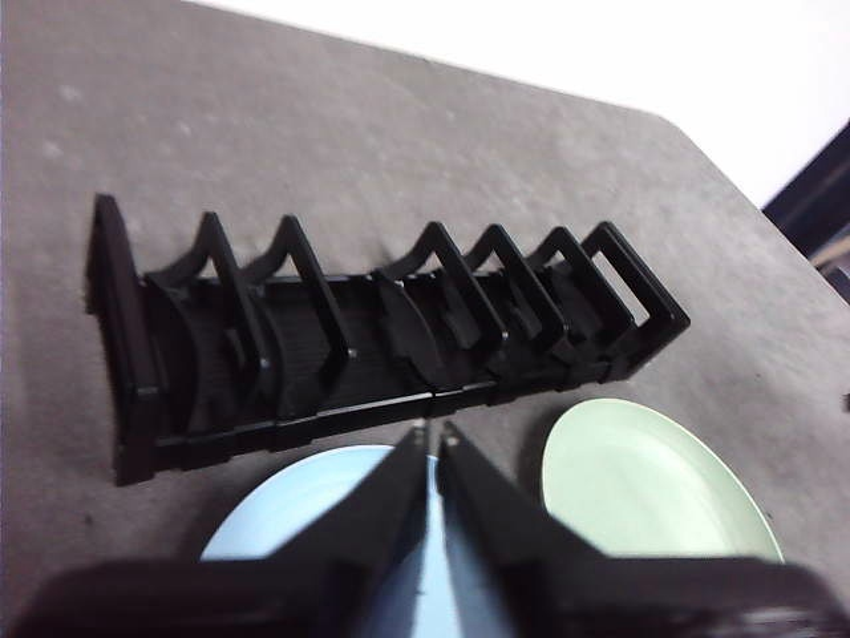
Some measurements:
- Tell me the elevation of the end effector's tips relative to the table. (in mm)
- The drop is 199 millimetres.
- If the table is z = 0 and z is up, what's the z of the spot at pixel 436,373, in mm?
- Its height is 24 millimetres.
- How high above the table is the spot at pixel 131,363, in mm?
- It's 76 millimetres up.
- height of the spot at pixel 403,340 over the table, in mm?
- Its height is 18 millimetres.
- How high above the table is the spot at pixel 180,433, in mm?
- It's 22 millimetres up.
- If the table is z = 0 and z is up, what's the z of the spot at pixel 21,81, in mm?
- Its height is 0 millimetres.
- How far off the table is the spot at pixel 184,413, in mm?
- Its height is 22 millimetres.
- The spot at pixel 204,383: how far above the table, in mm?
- Its height is 26 millimetres.
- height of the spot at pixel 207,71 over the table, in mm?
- It's 0 millimetres up.
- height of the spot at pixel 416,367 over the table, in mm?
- It's 19 millimetres up.
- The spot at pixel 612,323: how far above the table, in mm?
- Its height is 59 millimetres.
